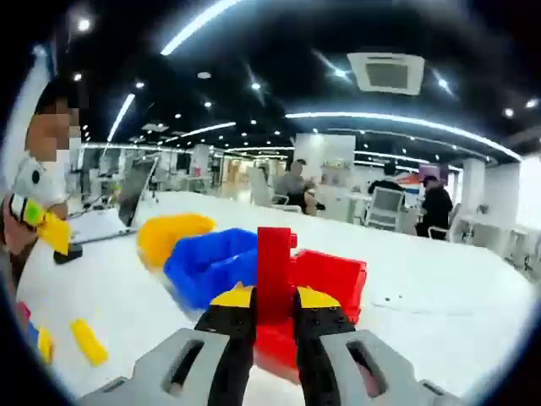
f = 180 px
Q: Tell me the distance between the camera and the point at 412,246.
Options: 0.516 m | 0.982 m | 1.867 m | 3.551 m
A: 0.516 m
Q: I need to know: is the point at 252,281 nearer the camera than the point at 214,136 is?
Options: Yes | No
A: Yes
Q: Say the depth of the red block at 274,269.
Options: 0.063 m | 0.102 m | 0.039 m | 0.024 m
A: 0.102 m
Q: Estimate how far the red block at 274,269 lies from the red bin at 331,281 in the physical scene.
Options: 0.186 m | 0.347 m
A: 0.186 m
Q: Give me the direct distance from the point at 214,136 to the point at 252,281.
Options: 3.606 m | 5.341 m
A: 5.341 m
Q: Are the camera and the point at 378,223 more than 1 m apart?
Options: No | Yes
A: Yes
Q: Depth to the red bin at 331,281, please.
Options: 1.055 m | 2.188 m | 0.245 m | 0.508 m
A: 0.245 m
